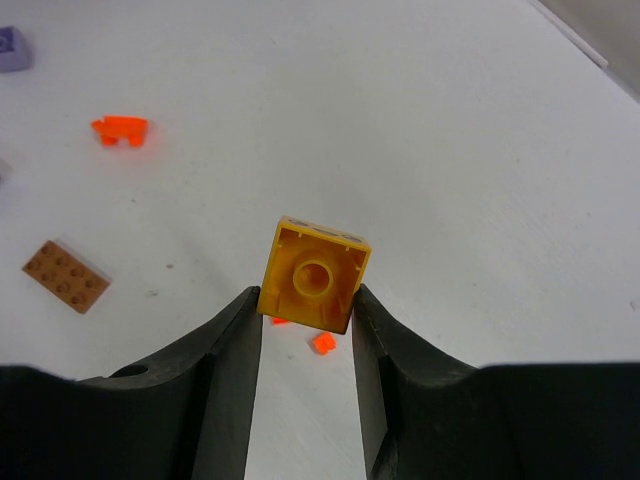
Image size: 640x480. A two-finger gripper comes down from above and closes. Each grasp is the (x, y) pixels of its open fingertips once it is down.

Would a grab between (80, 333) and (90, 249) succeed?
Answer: No

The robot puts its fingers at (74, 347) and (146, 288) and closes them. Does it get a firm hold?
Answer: No

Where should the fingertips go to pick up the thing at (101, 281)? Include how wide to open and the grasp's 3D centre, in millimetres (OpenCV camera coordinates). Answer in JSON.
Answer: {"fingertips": [[43, 303], [89, 251]], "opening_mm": 54, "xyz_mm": [-215, 29, 330]}

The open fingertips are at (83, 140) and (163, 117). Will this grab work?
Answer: Yes

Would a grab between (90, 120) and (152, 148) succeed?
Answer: Yes

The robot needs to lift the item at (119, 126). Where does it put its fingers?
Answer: [[89, 117], [155, 148]]

